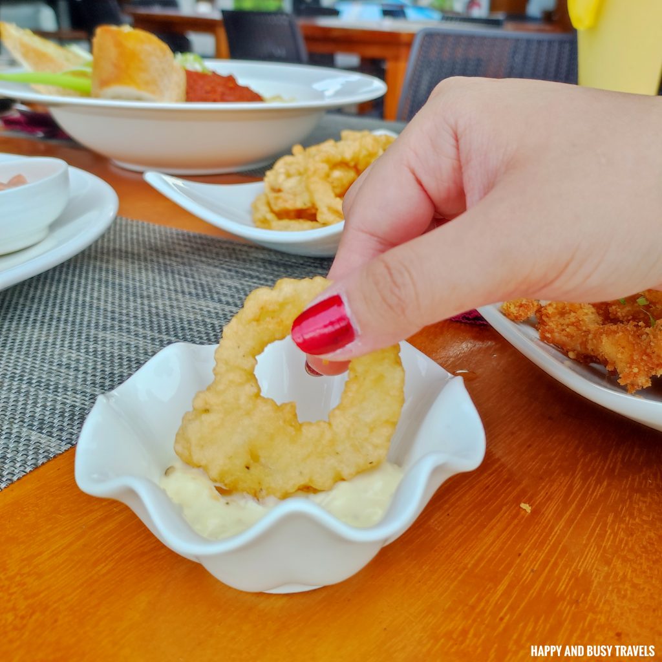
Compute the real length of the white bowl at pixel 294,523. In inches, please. 4.0 inches.
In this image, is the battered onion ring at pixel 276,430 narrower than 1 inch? No.
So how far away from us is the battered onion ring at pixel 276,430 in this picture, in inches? 9.8 inches.
